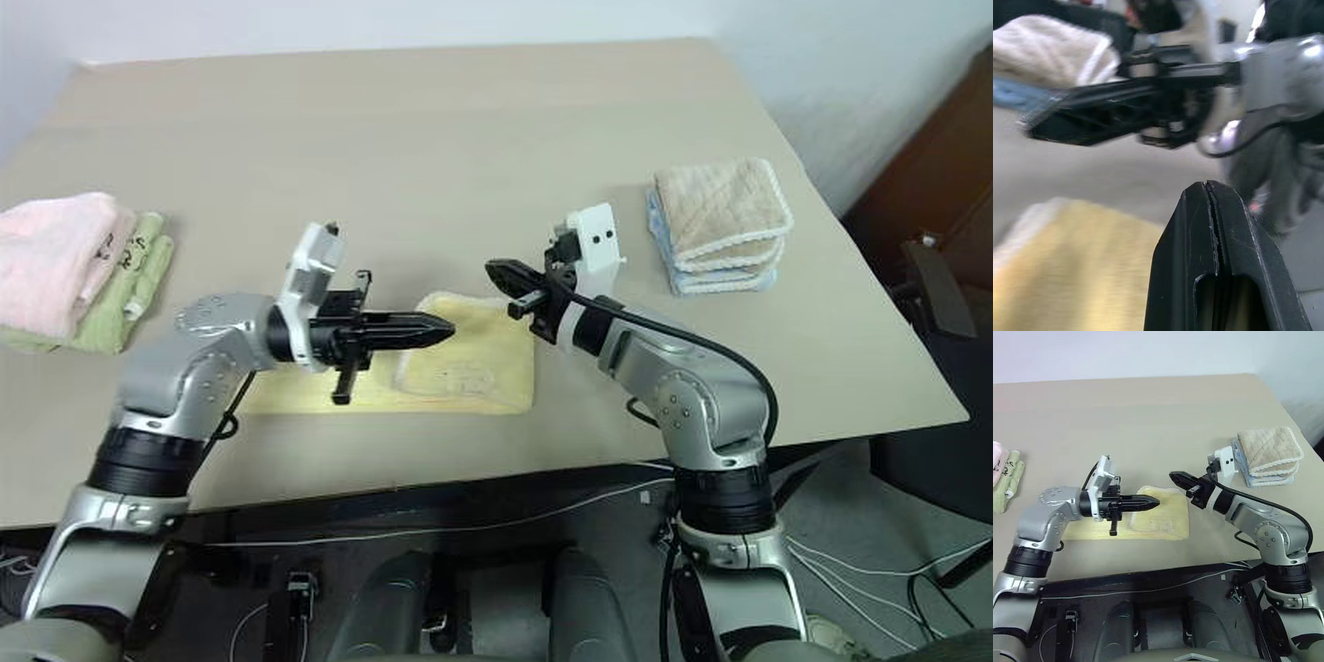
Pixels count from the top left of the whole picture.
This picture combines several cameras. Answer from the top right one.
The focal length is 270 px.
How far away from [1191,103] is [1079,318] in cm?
13.7

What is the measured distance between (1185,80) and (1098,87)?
4.7cm

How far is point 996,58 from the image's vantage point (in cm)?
32.3

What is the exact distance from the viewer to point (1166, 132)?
169 mm

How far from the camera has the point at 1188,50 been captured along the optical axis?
0.17 m

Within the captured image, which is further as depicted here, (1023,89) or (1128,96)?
(1023,89)

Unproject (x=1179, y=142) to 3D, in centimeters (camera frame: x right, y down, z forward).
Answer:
(1.3, -1.4, 17.1)

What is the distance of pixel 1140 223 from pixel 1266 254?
173 mm

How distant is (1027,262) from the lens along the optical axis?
0.17 meters

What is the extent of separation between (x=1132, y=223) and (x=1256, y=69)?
15.3 centimetres

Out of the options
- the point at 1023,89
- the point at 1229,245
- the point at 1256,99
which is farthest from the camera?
the point at 1023,89

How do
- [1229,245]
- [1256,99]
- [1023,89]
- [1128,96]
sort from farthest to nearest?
[1023,89]
[1256,99]
[1128,96]
[1229,245]

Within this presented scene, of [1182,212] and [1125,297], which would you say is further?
[1125,297]

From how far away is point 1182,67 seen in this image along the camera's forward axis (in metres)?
0.15

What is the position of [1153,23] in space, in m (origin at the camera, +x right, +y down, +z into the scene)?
(-0.003, -0.087, 0.167)

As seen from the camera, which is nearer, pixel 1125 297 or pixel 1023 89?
pixel 1125 297

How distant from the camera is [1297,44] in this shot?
0.679ft

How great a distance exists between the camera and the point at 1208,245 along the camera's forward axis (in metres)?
0.06

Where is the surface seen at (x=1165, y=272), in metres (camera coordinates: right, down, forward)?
(0.002, 0.024, 0.061)

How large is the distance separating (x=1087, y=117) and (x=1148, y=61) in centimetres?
5.2

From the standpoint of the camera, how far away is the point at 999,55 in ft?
1.06

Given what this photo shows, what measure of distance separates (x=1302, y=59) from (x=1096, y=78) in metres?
0.25

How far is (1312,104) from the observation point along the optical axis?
0.22 metres
